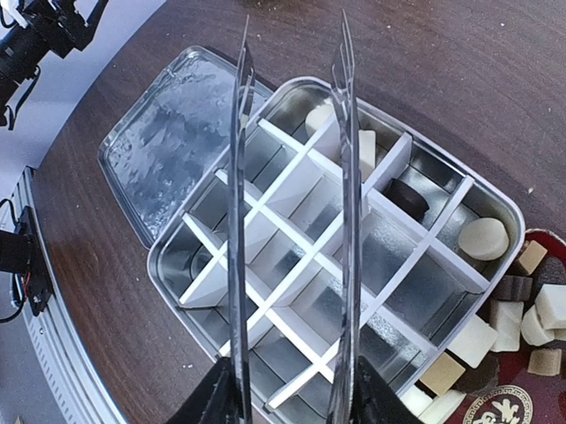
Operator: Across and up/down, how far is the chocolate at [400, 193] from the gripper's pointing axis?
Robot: right 67 mm, up 26 mm
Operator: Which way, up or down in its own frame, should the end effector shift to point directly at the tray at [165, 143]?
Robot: up
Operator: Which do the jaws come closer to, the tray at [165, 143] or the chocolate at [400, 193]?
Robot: the chocolate
